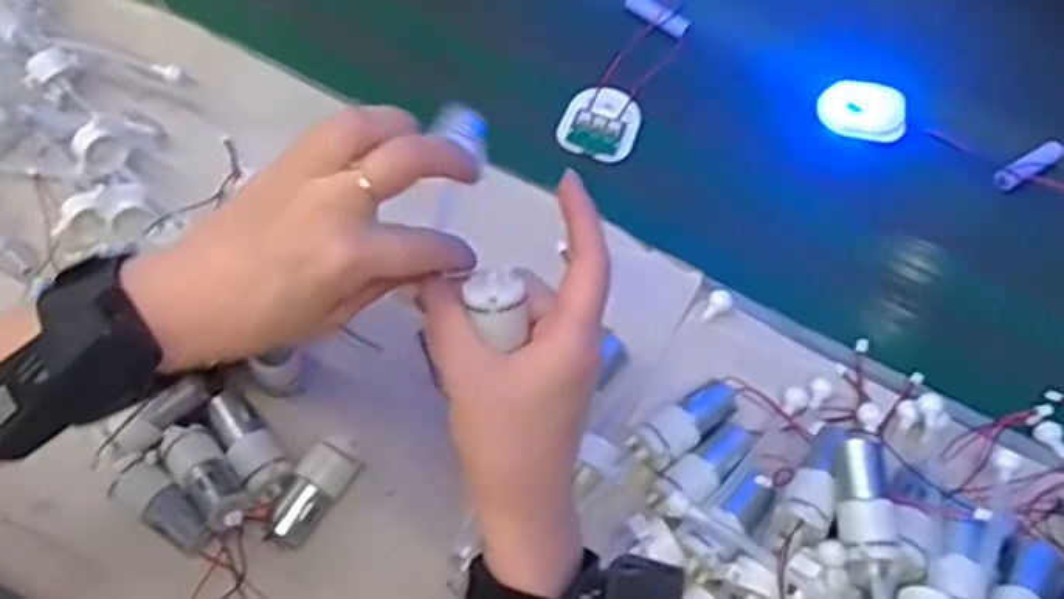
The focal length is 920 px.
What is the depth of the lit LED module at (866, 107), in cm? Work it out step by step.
Edges: (816, 104), (906, 117)
Real size ≈ 6.3 cm
Size in the image = sqrt((906 - 816)^2 + (117 - 104)^2) = 91 px
Depth = focal length * real size / size in the image = 920 * 6.3 / 91 = 63.7 cm
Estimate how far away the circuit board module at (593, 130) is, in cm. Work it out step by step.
Edges: (563, 112), (637, 137)
Real size ≈ 5.2 cm
Size in the image = sqrt((637 - 563)^2 + (137 - 112)^2) = 78 px
Depth = focal length * real size / size in the image = 920 * 5.2 / 78 = 61.3 cm
